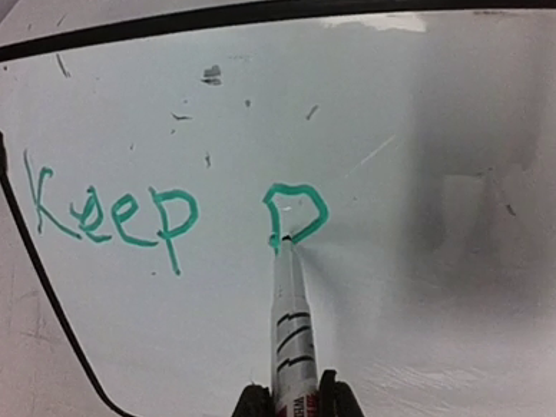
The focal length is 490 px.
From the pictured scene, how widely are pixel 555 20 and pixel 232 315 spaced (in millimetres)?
145

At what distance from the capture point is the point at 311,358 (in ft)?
0.347

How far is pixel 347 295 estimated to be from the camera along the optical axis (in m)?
0.159

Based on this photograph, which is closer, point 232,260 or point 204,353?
point 232,260

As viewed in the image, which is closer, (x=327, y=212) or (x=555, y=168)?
(x=555, y=168)

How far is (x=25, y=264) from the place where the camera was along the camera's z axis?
0.376 m

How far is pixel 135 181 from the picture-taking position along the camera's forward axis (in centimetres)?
16.5

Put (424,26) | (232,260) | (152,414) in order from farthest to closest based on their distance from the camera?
1. (152,414)
2. (232,260)
3. (424,26)

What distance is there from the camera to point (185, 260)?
0.176 meters

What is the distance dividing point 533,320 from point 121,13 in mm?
516

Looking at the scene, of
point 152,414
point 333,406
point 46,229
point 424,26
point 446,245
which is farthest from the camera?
point 152,414

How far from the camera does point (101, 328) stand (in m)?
0.221

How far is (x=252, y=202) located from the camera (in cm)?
15.2

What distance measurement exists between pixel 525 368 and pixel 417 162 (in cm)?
8.8

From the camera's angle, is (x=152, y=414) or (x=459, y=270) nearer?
(x=459, y=270)

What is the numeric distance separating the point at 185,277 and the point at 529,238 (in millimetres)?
119

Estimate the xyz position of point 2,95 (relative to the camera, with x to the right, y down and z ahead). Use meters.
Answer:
(-0.108, -0.041, 0.168)

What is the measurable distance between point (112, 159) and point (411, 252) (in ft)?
0.338

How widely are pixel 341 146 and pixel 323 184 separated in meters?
0.013

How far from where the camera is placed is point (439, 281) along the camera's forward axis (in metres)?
0.145

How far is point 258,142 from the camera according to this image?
14.0 centimetres

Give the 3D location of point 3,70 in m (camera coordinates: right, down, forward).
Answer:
(-0.104, -0.049, 0.161)

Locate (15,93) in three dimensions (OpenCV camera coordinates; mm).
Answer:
(-100, -41, 165)
